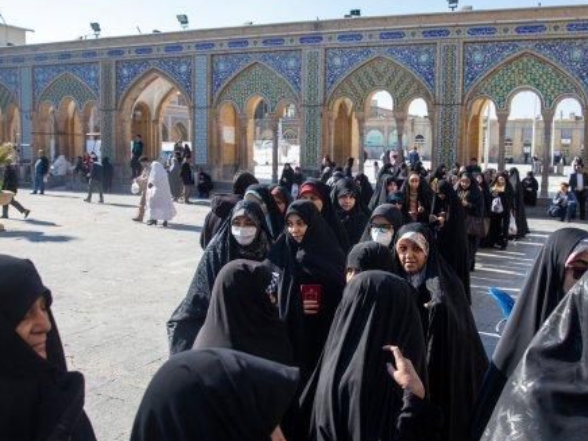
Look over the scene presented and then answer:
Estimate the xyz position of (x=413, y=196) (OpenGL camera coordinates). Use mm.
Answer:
(1213, 247, -6518)

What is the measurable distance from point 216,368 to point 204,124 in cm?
1743

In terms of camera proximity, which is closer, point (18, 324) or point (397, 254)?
point (18, 324)

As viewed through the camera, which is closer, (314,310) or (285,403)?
(285,403)

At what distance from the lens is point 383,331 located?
6.90ft

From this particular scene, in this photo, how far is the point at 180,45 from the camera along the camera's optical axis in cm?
1867

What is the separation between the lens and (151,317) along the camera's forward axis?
5.56m

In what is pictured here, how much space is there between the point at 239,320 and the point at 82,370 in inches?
87.3

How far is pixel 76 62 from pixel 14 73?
9.23 ft

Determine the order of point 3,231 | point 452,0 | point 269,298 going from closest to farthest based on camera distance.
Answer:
point 269,298
point 3,231
point 452,0

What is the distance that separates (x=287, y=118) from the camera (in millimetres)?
39684

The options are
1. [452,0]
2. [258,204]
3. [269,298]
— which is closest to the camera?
[269,298]

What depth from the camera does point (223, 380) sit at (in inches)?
58.6

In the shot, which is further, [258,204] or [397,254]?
[258,204]

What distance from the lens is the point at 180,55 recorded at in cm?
1874

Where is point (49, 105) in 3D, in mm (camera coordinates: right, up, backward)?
(-7904, 3725, -21852)

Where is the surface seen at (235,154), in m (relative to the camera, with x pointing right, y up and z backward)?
(-1.77, 2.01, -19.98)

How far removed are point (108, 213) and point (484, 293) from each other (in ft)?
28.7

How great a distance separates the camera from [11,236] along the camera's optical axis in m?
10.0

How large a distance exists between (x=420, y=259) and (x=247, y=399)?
182 cm

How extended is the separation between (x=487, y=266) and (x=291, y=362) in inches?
236

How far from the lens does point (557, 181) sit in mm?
24422

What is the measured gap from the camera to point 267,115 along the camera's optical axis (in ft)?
58.8
